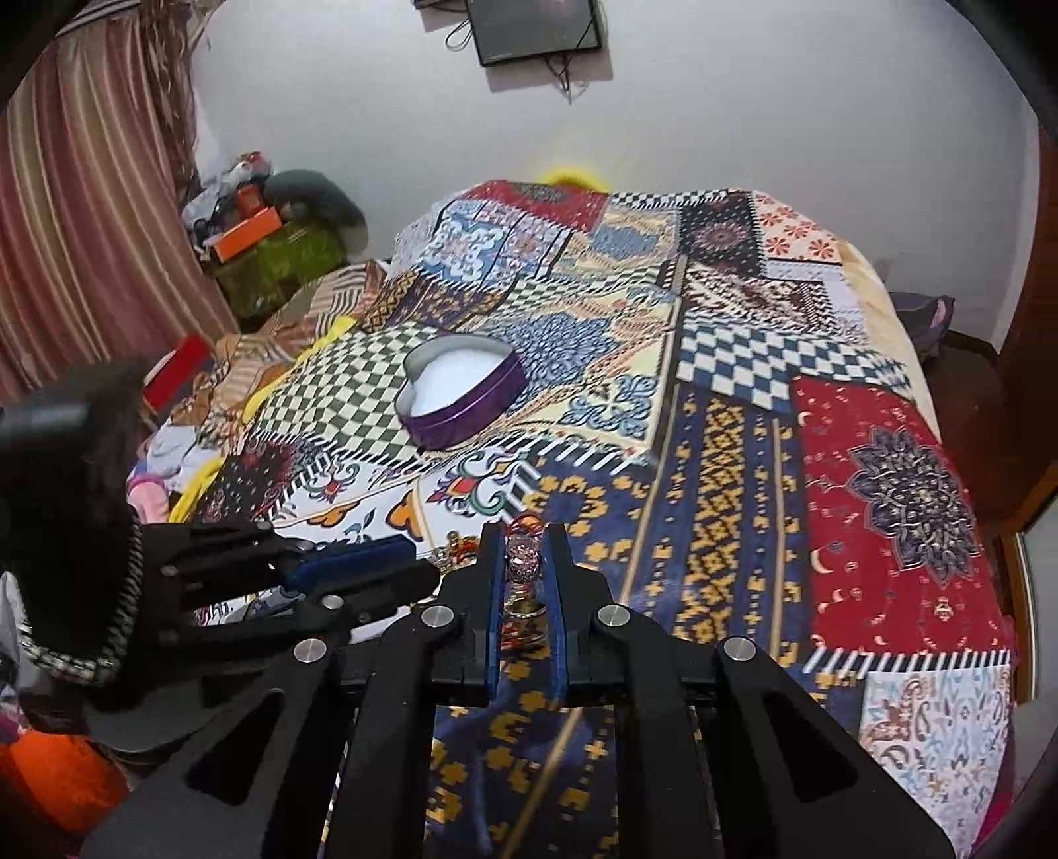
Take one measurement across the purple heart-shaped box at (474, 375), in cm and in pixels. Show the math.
Actual span: about 9.8 cm
Endpoints: (398, 414), (517, 355)
Apparent span = sqrt((517 - 398)^2 + (414 - 355)^2) = 133 px
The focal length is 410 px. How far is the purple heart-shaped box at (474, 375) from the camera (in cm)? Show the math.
Distance from the camera = focal length * actual span / apparent span = 410 * 9.8 / 133 = 30.2 cm
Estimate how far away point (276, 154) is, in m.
1.303
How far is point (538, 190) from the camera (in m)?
0.689
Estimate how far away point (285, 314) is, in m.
1.048
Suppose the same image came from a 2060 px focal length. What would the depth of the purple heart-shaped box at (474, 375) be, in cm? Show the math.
Distance from the camera = focal length * actual span / apparent span = 2060 * 9.8 / 133 = 151.8 cm
